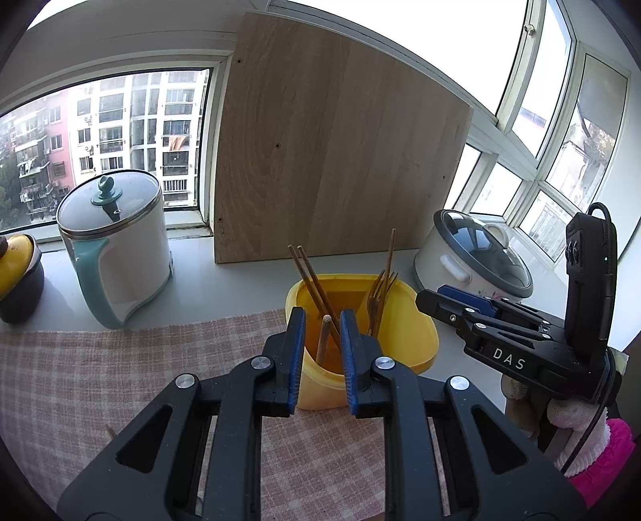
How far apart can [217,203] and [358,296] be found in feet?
0.82

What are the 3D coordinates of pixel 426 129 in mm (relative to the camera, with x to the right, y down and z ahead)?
(218, -257, 434)

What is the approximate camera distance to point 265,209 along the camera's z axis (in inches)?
15.42

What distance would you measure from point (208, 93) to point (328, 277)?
36.0 centimetres

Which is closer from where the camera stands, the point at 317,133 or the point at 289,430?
the point at 289,430

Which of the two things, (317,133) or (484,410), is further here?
(317,133)

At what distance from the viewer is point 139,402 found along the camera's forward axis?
0.19m

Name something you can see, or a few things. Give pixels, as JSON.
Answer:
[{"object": "pink checked cloth", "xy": [120, 381]}]

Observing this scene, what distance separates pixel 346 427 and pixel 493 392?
30.8cm

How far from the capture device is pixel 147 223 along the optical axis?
0.807ft

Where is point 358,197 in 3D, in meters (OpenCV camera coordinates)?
(0.070, -0.105, 0.458)

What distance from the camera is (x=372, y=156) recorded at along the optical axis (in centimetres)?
42.1

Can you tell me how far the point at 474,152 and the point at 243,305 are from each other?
907 millimetres

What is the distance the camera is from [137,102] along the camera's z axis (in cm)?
27.5

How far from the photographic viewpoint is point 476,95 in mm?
560

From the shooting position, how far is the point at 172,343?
26.8 cm

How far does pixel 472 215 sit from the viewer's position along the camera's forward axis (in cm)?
100.2

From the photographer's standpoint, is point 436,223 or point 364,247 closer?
point 436,223
